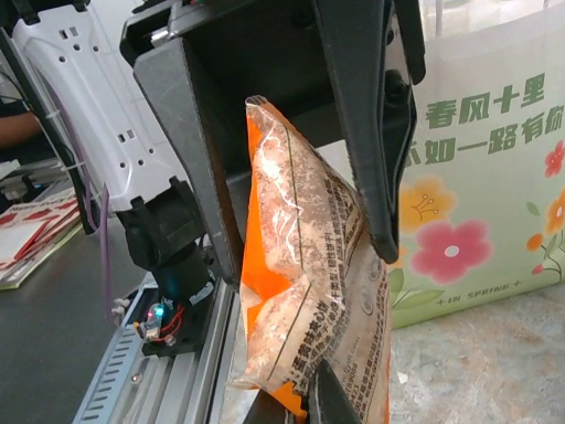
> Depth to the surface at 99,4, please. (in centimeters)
68.3 centimeters
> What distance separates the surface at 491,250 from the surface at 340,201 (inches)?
11.8 inches
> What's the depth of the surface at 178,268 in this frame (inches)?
19.4 inches
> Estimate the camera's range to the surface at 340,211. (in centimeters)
10.5 centimeters
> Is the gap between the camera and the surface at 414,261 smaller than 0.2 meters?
no
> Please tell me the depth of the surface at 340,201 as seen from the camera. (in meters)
0.107 meters
